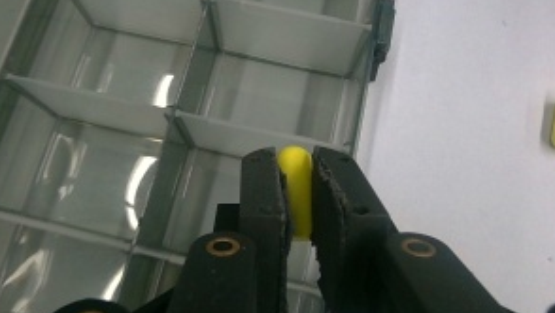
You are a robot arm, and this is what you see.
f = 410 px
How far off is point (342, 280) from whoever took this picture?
76 millimetres
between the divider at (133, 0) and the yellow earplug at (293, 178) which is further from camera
the divider
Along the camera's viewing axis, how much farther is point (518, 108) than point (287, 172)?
104 millimetres
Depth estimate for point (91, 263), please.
167 millimetres
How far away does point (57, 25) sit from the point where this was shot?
191 millimetres
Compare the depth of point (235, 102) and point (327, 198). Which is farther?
point (235, 102)
